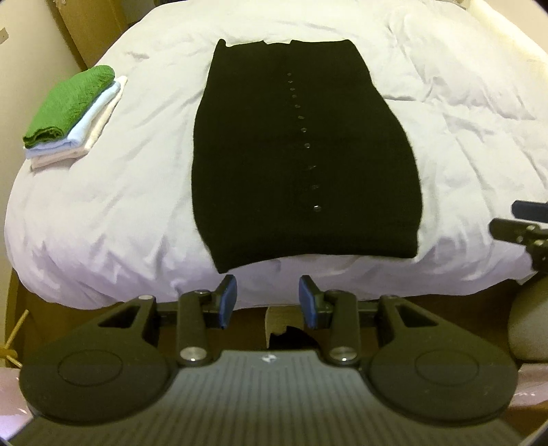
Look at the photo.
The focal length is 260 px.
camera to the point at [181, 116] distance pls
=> 19.9 inches
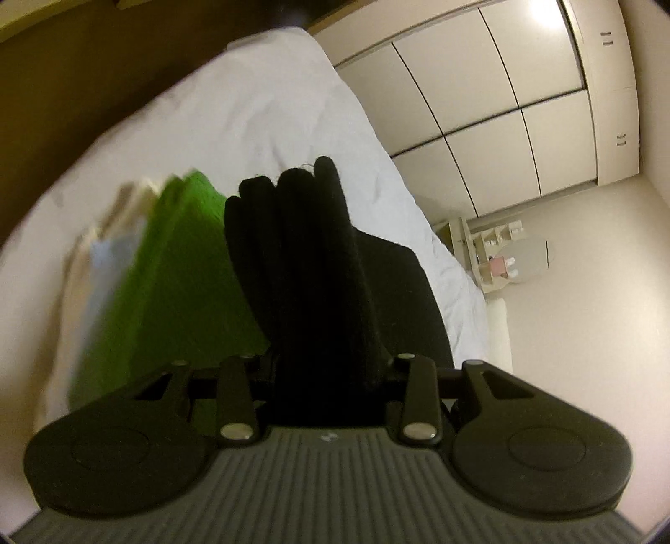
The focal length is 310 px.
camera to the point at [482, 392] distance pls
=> 2.9 inches
